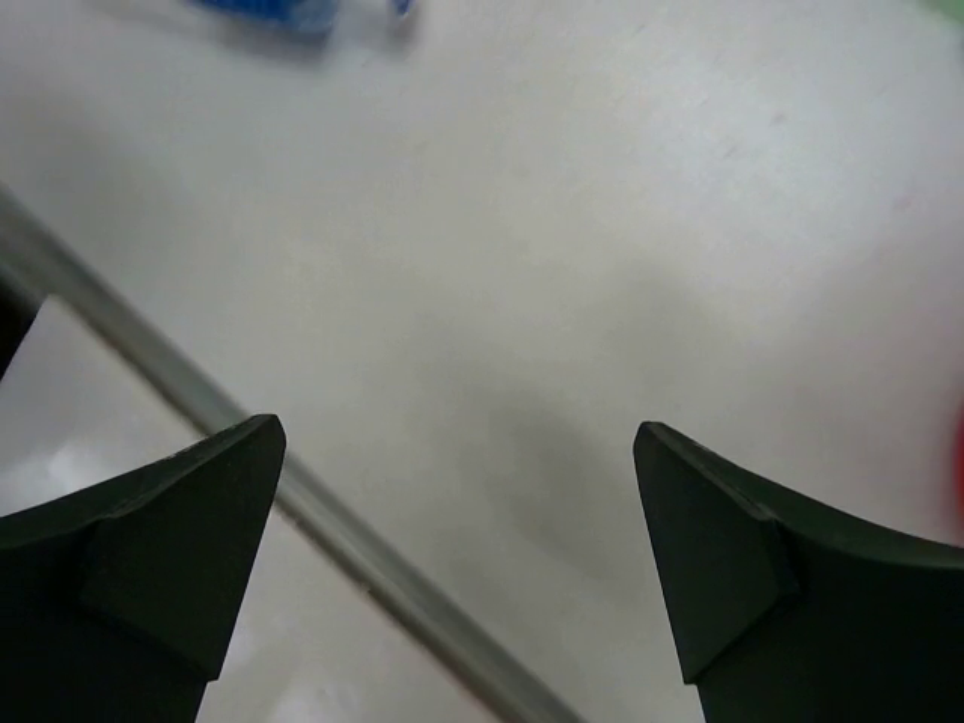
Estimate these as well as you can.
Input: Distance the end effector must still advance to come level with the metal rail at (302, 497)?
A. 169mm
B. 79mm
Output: B. 79mm
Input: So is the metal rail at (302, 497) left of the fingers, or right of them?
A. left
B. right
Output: A. left
